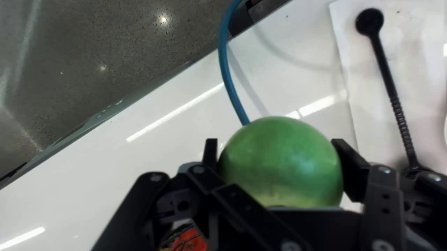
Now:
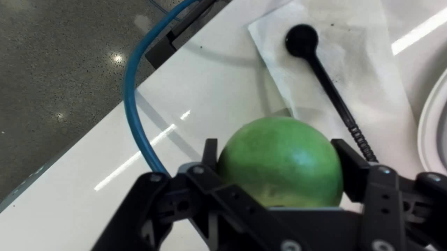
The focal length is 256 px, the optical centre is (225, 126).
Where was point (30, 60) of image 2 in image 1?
[94, 9]
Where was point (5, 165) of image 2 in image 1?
[59, 102]
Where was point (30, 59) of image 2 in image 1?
[94, 9]
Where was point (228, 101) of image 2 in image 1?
[298, 63]
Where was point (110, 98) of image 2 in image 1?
[158, 56]
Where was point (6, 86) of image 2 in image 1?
[70, 31]
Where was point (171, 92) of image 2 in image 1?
[254, 49]
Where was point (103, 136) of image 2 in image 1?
[191, 77]
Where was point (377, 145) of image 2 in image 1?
[412, 118]
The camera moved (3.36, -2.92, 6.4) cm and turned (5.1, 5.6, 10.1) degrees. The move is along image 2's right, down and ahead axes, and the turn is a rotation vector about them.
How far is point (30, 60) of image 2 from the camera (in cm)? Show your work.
Match in image 1: (94, 9)
Lens distortion: small
With the camera's turn undone = (94, 9) rotated by (-5.1, -5.6, -10.1) degrees = (48, 57)
Disparity in x = 48 - 30 = 18 px
Pixels from centre = 48 - 225 = -177 px
Depth = (focal length * move right - pixels from centre * move ahead) / disparity = (256 * 3.36 - (-177) * 6.4) / 18 = (860.16 - (-1132.8)) / 18 = 1992.96 / 18 = 110.7 cm
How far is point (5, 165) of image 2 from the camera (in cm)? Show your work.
Match in image 1: (59, 102)
Lens distortion: small
With the camera's turn undone = (59, 102) rotated by (-5.1, -5.6, -10.1) degrees = (21, 158)
Disparity in x = 21 - 5 = 16 px
Pixels from centre = 21 - 225 = -204 px
Depth = (focal length * move right - pixels from centre * move ahead) / disparity = (256 * 3.36 - (-204) * 6.4) / 16 = (860.16 - (-1305.6)) / 16 = 2165.76 / 16 = 135.4 cm
